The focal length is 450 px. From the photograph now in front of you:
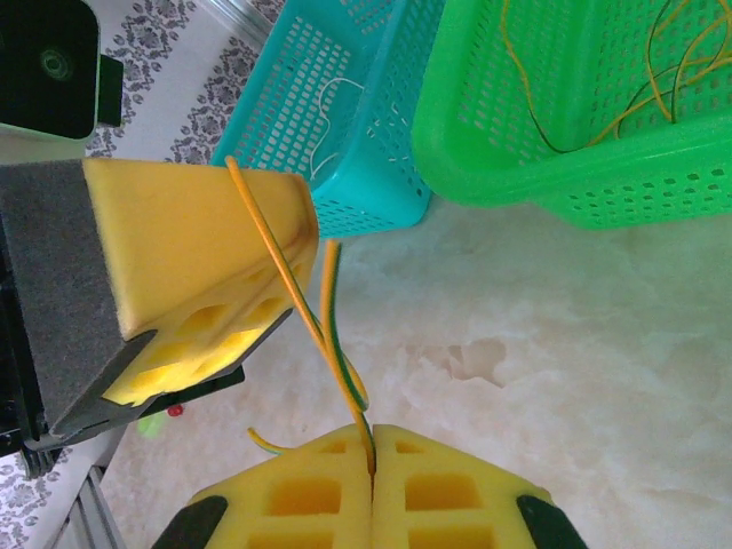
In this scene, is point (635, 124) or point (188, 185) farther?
point (635, 124)

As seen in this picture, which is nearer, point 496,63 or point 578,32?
point 496,63

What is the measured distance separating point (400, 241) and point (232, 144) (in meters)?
0.23

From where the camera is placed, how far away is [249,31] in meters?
0.74

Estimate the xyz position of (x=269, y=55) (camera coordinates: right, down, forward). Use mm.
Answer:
(-108, -250, 500)

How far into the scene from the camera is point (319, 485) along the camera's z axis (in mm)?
71

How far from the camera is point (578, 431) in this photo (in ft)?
0.68

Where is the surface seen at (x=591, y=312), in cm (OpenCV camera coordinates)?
(11.3, 1.7, 22.5)

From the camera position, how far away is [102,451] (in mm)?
654

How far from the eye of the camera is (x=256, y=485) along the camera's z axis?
67 mm

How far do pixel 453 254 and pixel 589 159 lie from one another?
0.17 m

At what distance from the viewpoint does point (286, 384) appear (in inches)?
15.27

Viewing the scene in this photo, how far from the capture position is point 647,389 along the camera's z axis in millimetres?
193

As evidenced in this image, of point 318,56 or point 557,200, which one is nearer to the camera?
point 557,200

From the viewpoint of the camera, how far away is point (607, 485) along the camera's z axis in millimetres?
189

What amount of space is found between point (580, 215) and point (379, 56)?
0.15 meters

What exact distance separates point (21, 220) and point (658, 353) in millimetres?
229
